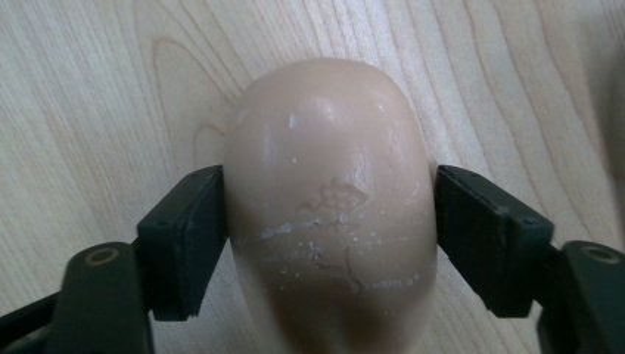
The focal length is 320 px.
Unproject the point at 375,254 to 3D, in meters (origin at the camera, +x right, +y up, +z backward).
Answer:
(0.014, -0.018, -0.073)

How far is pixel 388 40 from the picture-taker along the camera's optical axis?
0.331 feet

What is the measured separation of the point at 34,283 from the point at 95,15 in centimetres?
9.3

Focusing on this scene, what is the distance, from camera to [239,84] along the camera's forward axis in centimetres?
10.3

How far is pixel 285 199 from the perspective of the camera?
7.4 centimetres

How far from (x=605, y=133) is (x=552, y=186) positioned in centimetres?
2.4

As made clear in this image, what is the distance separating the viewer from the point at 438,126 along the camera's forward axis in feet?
0.34

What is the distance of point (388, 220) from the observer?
7.4 cm

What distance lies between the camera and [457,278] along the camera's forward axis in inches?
4.30

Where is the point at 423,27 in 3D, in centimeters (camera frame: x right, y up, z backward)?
(3.5, 4.7, -10.0)

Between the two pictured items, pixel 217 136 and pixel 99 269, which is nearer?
pixel 99 269

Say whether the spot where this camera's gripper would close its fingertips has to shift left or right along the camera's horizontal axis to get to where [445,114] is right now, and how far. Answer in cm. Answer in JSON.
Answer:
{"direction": "right", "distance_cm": 3.4}

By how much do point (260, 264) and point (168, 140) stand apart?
5.5 cm

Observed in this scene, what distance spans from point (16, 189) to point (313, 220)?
0.10m

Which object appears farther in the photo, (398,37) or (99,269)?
(398,37)

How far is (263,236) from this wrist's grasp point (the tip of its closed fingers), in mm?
42

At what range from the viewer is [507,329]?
11.1 cm

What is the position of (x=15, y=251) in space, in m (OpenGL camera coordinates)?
(-0.102, -0.026, -0.109)

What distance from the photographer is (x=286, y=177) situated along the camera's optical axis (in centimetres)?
7.3

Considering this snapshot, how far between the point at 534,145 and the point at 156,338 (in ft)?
0.47

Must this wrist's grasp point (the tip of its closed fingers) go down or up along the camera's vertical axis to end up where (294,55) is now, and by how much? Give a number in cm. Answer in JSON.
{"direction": "up", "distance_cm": 4.5}

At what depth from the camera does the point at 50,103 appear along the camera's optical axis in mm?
104

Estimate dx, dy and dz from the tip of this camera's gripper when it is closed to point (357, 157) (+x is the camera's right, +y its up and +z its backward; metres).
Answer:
(0.001, 0.011, 0.040)
